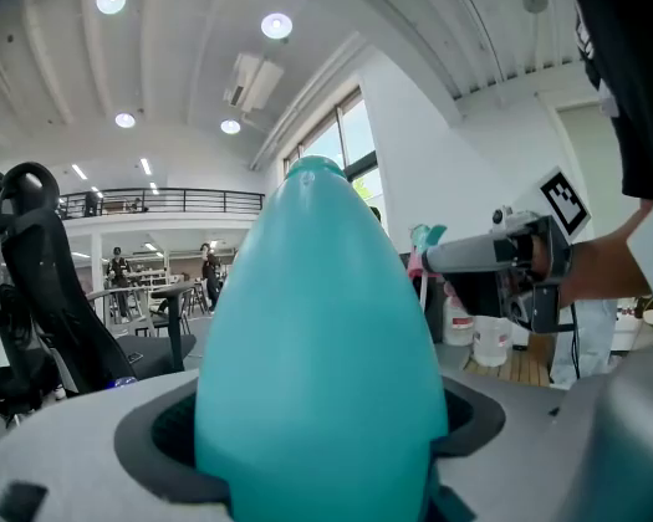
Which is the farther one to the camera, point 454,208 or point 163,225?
point 163,225

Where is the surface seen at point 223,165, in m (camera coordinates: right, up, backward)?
(-3.207, 3.057, -5.183)

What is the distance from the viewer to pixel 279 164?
17.376ft

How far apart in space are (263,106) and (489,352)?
6010mm

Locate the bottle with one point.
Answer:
[320, 369]

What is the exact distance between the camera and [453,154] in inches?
71.43

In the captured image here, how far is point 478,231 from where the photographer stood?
173.2 centimetres

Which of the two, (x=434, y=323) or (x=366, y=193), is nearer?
(x=434, y=323)

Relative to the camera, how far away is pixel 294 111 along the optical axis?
3.83 metres

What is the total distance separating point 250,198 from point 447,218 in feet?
18.71

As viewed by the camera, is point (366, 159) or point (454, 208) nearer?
point (454, 208)

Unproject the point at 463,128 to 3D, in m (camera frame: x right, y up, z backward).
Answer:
(1.548, 1.531, -1.651)

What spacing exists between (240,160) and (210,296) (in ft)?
14.53

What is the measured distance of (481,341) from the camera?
3.692 feet

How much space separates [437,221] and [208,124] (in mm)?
6288

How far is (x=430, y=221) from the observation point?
215.4 centimetres

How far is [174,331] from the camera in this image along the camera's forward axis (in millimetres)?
576

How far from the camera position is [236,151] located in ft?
17.58
